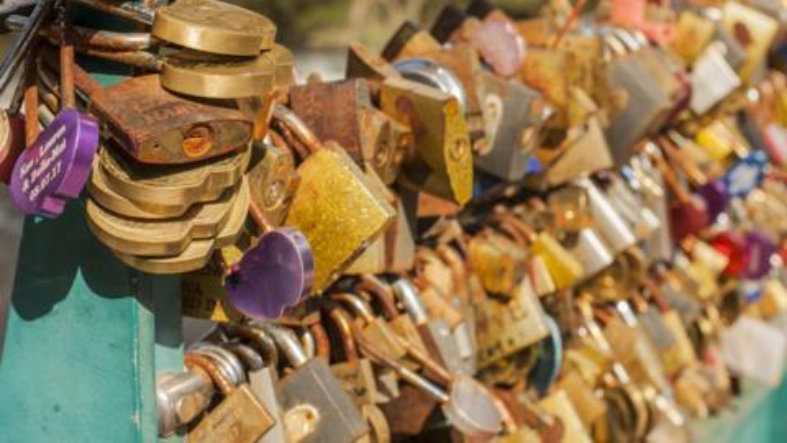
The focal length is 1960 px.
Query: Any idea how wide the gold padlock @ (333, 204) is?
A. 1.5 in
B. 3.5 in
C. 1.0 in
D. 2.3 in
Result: A
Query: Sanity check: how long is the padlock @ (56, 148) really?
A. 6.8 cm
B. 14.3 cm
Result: A
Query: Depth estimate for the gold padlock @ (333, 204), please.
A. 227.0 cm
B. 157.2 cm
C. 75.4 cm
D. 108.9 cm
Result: C
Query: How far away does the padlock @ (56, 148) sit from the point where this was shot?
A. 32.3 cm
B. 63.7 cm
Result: B
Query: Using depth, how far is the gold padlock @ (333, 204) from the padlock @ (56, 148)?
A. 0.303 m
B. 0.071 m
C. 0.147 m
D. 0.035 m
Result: C
